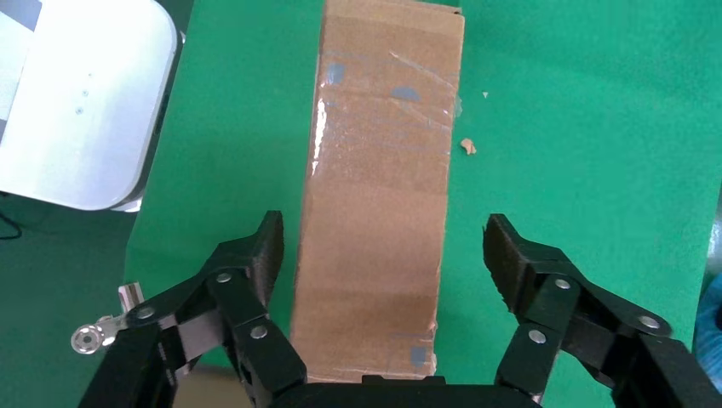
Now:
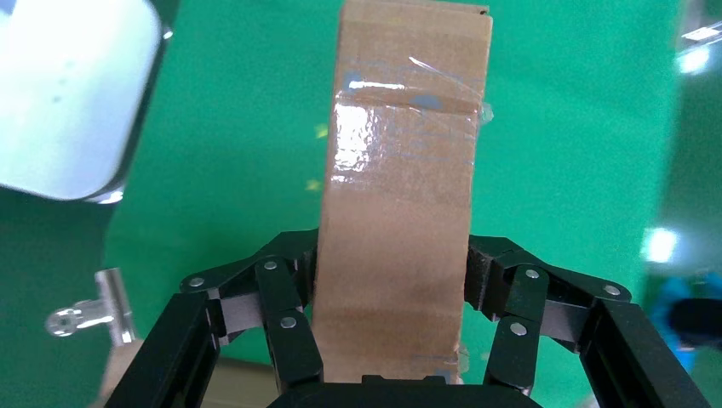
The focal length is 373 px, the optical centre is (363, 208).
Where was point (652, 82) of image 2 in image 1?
[713, 60]
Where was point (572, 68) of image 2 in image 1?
[617, 50]
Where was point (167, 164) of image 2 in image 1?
[184, 170]
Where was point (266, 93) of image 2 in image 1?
[283, 92]
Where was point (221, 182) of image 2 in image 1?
[239, 187]
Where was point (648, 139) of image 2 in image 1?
[709, 125]
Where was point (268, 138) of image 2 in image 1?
[287, 140]
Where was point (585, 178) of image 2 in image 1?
[635, 171]
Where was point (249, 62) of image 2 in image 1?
[264, 60]
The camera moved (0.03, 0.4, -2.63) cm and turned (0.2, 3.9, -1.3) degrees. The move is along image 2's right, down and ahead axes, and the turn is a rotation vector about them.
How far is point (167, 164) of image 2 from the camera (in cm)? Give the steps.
Match in image 1: (184, 170)
Lens distortion: small
Corrected for the turn = (184, 170) rotated by (-0.2, -3.9, 1.3) degrees = (153, 165)
Shift in x = 153 - 167 = -14 px
Pixels from centre = 153 - 363 = -210 px
Depth = (focal length * move right - pixels from centre * move ahead) / shift = (373 * 0.03 - (-210) * (-2.63)) / (-14) = (11.19 - 552.3) / (-14) = -541.11 / (-14) = 38.7 cm
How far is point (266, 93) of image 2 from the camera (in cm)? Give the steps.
Match in image 1: (283, 92)
Lens distortion: small
Corrected for the turn = (283, 92) rotated by (-0.2, -3.9, 1.3) degrees = (259, 89)
Shift in x = 259 - 266 = -7 px, too small to triangulate
Estimated depth ~ 40.2 cm
